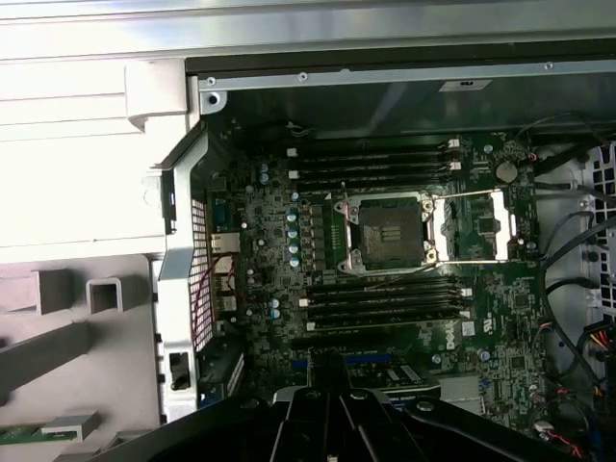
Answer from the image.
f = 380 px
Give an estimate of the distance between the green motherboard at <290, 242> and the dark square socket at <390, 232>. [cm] Roughly 9.3 cm
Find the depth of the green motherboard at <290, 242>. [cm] Roughly 35.4 cm
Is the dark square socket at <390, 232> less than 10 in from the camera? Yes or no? No
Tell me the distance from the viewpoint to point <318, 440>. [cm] Roughly 8.7 cm
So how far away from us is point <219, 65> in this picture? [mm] Roughly 205 mm
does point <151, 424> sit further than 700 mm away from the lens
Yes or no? No
